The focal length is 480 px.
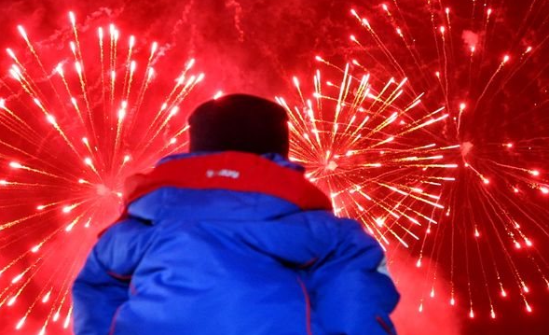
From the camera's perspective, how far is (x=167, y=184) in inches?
89.5

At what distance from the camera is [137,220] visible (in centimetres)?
232

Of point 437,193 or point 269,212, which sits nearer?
point 269,212

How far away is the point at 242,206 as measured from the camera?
7.05ft

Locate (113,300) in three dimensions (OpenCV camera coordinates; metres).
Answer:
(-0.82, 0.68, 2.32)

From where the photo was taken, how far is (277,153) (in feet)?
9.30

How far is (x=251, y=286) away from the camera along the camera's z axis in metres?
1.91

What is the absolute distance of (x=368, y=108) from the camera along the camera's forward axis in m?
11.3

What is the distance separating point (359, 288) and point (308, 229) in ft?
1.13

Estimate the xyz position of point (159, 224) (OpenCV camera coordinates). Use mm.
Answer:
(-517, 258, 2109)

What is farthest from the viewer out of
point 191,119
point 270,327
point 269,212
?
point 191,119

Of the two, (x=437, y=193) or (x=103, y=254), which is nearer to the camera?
(x=103, y=254)

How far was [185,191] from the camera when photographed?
220 cm

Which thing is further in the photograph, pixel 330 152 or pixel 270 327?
pixel 330 152

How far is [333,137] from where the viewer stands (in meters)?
11.3

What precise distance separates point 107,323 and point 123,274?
0.26 m

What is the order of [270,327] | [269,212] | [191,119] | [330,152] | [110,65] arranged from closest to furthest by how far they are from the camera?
[270,327]
[269,212]
[191,119]
[330,152]
[110,65]

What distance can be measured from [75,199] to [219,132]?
35.6 feet

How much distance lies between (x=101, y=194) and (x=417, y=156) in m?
7.24

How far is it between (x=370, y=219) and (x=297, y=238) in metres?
10.1

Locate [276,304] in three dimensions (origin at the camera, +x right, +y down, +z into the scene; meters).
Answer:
(0.00, 0.55, 1.92)

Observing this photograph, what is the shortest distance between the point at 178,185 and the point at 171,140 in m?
10.3

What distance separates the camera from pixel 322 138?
455 inches
